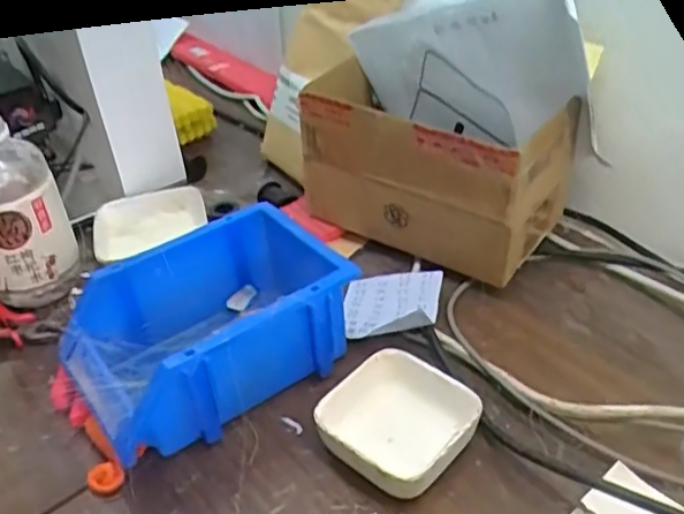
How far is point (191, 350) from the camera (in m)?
0.444
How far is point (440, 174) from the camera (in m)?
0.520
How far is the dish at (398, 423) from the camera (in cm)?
43.0
